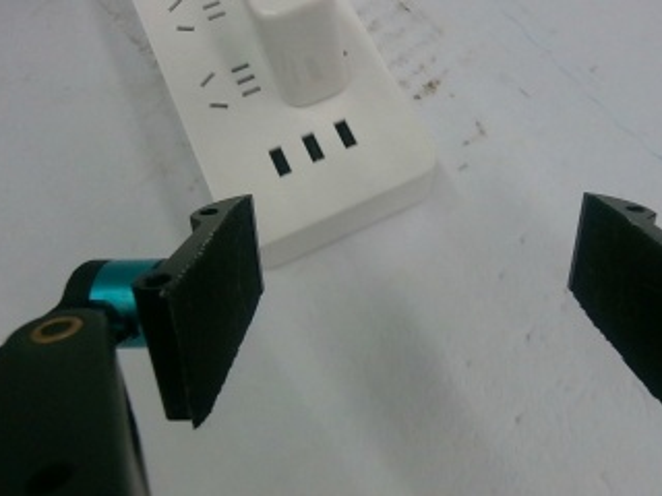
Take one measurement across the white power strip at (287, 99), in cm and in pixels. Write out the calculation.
Real span ≈ 8.3 cm
Edge pixels: (191, 138), (381, 62)
Span in the image = √((381 - 191)² + (138 - 62)²) = 205 px
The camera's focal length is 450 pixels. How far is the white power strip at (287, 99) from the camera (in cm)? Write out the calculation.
Distance = focal length · real span / span in the image = 450 · 8.3 / 205 = 18.2 cm
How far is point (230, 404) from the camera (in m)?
0.178
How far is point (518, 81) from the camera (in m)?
0.222
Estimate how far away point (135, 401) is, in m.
0.177
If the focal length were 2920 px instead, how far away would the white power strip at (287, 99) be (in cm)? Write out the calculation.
Distance = focal length · real span / span in the image = 2920 · 8.3 / 205 = 118.2 cm
